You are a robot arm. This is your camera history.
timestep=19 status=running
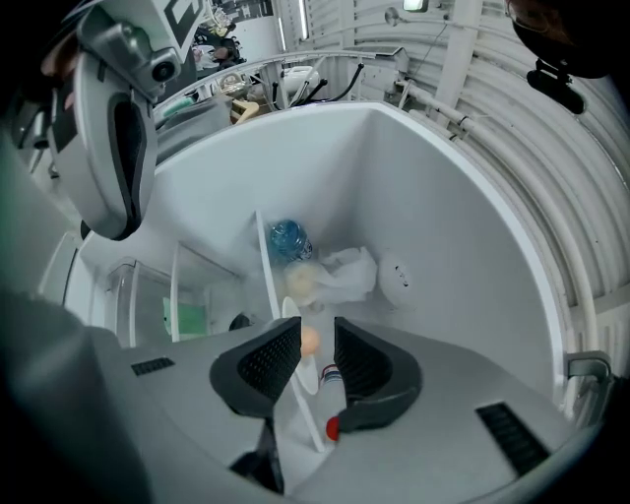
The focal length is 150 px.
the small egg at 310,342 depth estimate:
19.2 centimeters.
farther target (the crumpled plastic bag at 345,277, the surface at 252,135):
The crumpled plastic bag at 345,277.
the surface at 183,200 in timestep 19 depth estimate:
19.0 centimeters.
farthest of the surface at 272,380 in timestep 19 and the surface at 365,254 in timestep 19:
The surface at 365,254 in timestep 19.
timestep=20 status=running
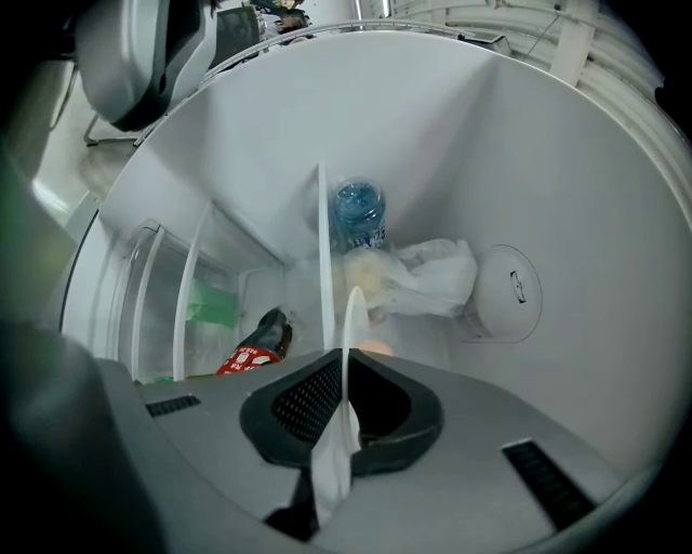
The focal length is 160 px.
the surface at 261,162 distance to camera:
18.2 centimeters.
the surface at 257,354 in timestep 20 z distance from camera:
19.6 centimeters.
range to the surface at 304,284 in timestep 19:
32.1 centimeters.
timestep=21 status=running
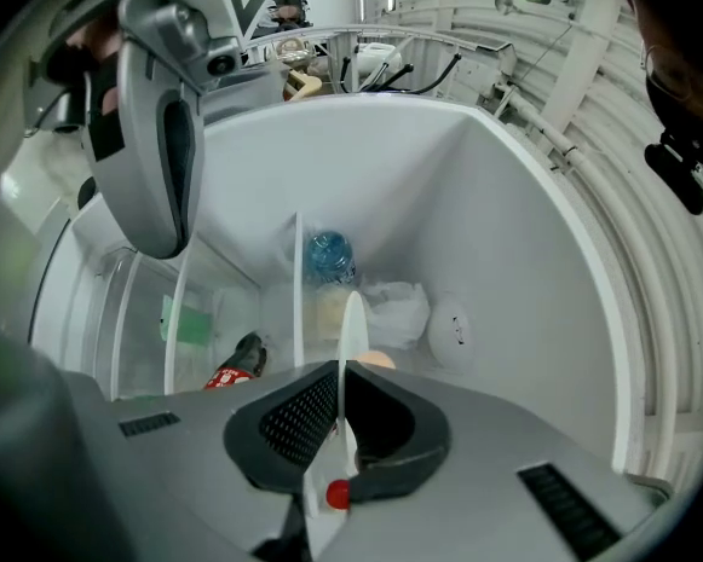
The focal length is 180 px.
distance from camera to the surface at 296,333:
20.2 centimeters.
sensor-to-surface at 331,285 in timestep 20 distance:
14.4 centimeters.
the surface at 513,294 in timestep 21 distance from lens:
14.3 centimeters.
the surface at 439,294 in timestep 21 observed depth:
28.3 centimeters.
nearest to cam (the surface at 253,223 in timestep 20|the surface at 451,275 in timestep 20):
The surface at 451,275 in timestep 20.
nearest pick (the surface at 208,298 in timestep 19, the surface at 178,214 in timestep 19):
The surface at 178,214 in timestep 19.
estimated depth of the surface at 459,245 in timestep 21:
22.2 centimeters.
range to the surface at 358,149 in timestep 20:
18.7 centimeters.
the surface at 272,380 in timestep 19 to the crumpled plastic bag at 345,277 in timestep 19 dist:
24.1 centimeters.
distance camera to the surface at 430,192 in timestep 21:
25.2 centimeters.
